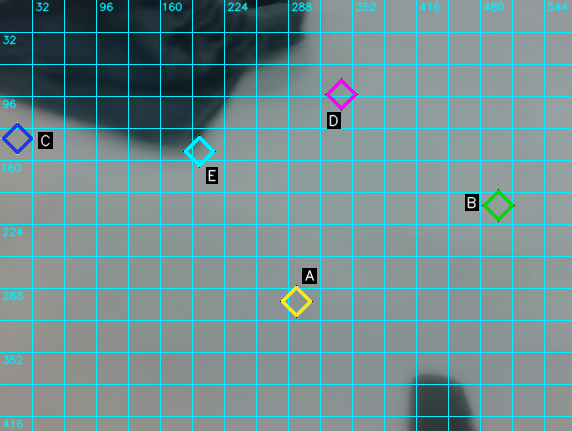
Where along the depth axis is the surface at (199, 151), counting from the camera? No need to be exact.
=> Somewhere near 51 centimetres.
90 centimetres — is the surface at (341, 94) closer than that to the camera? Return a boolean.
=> True
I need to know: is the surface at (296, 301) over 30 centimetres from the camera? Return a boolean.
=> True
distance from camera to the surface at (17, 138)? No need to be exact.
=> 52 centimetres or so.
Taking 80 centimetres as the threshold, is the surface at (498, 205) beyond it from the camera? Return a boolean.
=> False
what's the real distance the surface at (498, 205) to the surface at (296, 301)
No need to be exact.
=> About 14 centimetres apart.
